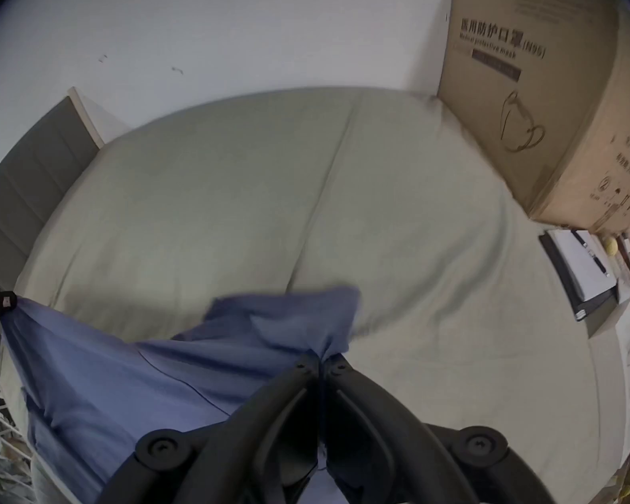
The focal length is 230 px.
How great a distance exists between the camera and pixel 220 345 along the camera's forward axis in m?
0.201

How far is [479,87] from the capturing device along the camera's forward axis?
0.372 meters

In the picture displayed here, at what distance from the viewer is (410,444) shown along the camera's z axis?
0.042 meters

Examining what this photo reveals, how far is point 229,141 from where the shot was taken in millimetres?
449

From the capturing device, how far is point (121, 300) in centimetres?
24.9

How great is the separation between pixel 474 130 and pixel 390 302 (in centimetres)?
54.8

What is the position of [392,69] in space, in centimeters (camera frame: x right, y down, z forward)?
(25.7, -61.7, 57.5)

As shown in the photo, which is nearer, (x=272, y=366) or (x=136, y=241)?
(x=272, y=366)

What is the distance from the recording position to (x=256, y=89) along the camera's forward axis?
657 mm

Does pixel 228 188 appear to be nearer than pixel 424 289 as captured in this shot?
No

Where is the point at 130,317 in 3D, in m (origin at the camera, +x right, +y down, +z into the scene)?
(-0.251, 0.087, 0.234)

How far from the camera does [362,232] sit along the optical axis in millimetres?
283

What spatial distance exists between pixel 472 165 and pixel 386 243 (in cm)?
29.5

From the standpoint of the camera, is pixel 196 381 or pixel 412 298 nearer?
pixel 196 381

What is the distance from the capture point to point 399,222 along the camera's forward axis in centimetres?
28.9

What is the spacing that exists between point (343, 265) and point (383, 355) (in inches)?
4.29

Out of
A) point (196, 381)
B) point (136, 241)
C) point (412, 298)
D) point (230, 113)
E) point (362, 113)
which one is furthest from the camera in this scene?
point (230, 113)

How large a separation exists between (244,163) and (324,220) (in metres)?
0.208

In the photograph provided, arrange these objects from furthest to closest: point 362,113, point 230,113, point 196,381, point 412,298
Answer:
point 230,113, point 362,113, point 412,298, point 196,381

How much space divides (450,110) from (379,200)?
531 millimetres

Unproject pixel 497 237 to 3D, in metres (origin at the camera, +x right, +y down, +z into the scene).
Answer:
(0.274, -0.025, 0.269)

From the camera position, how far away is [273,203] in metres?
0.321

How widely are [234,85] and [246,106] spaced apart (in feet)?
0.634
